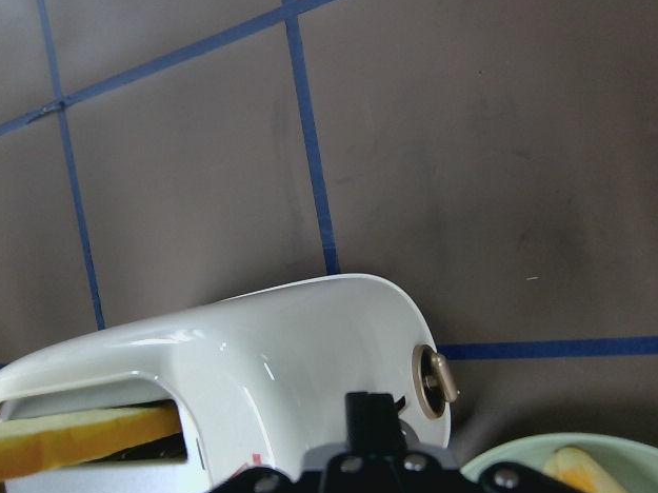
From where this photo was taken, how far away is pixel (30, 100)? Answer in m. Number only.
0.457

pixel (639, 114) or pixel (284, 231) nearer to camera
pixel (639, 114)

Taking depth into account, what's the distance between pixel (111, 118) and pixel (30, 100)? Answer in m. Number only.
0.109

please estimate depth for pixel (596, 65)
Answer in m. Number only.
0.255

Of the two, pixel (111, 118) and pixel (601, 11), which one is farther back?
pixel (111, 118)

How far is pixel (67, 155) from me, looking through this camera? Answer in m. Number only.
0.443

